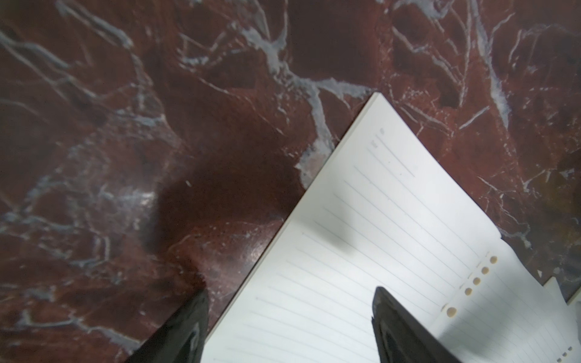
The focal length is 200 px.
**Question:** How far must you still advance to be level with the notebook? (Unit: cm)
**Answer:** 3.0 cm.

**Question:** Before grasping the notebook, should you move the gripper right?
**Answer:** Yes.

**Question:** In the wrist cam view, is the notebook up or down from where the gripper points, and by how much? (Unit: cm)
**Answer:** 1.6 cm up.

